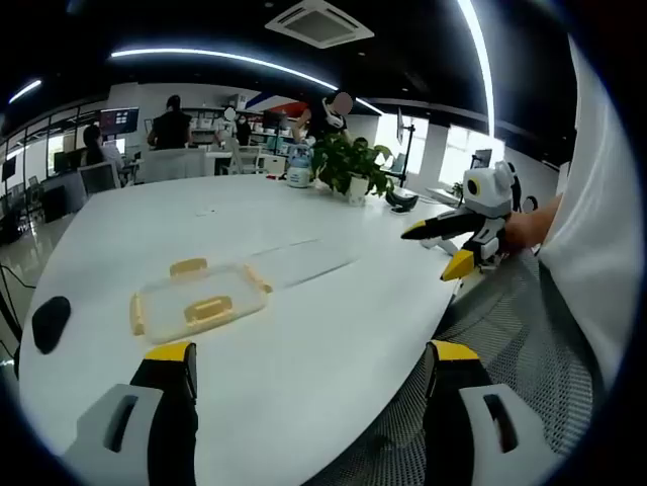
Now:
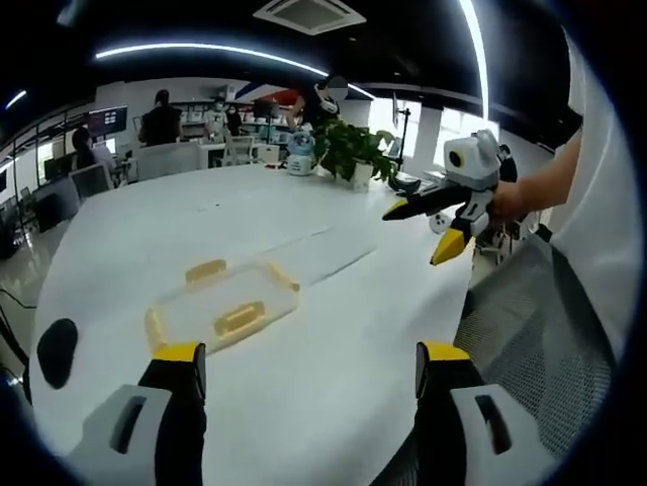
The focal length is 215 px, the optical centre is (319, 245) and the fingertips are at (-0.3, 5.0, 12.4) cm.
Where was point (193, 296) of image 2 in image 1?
[174, 288]
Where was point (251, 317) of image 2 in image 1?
[218, 309]
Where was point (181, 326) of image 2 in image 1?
[160, 312]
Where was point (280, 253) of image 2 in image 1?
[261, 258]
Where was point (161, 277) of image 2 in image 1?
[150, 270]
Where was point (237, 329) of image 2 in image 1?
[205, 319]
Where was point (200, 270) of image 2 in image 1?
[183, 266]
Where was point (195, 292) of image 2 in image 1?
[176, 284]
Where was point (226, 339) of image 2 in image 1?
[195, 327]
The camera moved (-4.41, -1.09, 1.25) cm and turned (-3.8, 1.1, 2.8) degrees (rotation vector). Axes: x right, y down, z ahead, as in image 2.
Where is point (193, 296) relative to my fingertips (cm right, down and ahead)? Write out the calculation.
In image 1: (174, 288)
Lens distortion: too large to triangulate
Depth ≈ 24.2 cm
Right of the camera ≈ -16.6 cm
Down from the camera ≈ 6.7 cm
From the fingertips = (right, down, depth) − fingertips = (-16.6, 6.7, 24.2) − (-0.3, 5.0, 12.4) = (-16.3, 1.7, 11.8) cm
Between the fingers? no
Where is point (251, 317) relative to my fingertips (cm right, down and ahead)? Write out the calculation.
In image 1: (218, 309)
Lens distortion: too large to triangulate
Depth ≈ 20.7 cm
Right of the camera ≈ -7.1 cm
Down from the camera ≈ 7.5 cm
From the fingertips = (right, down, depth) − fingertips = (-7.1, 7.5, 20.7) − (-0.3, 5.0, 12.4) = (-6.8, 2.5, 8.3) cm
Between the fingers? no
